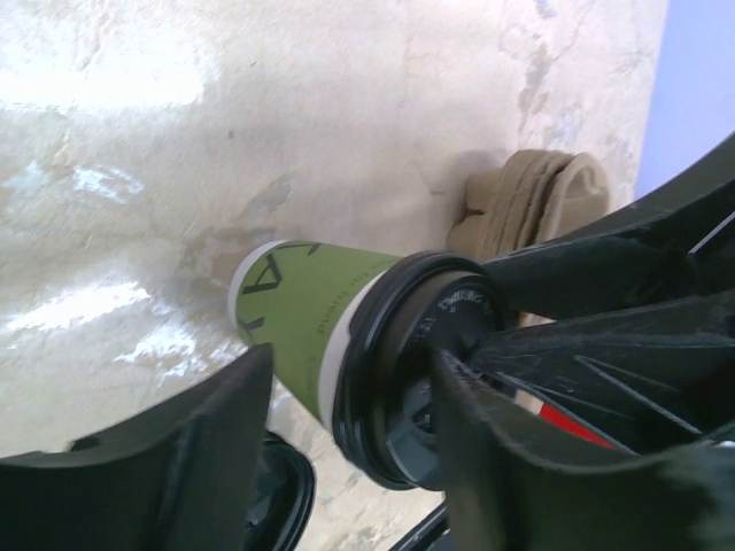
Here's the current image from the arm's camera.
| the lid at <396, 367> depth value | 0.14 metres |
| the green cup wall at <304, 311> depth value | 0.16 metres |
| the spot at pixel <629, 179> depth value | 0.57 metres |
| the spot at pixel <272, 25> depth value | 0.21 metres |
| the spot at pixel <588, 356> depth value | 0.15 metres |
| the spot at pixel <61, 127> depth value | 0.16 metres |
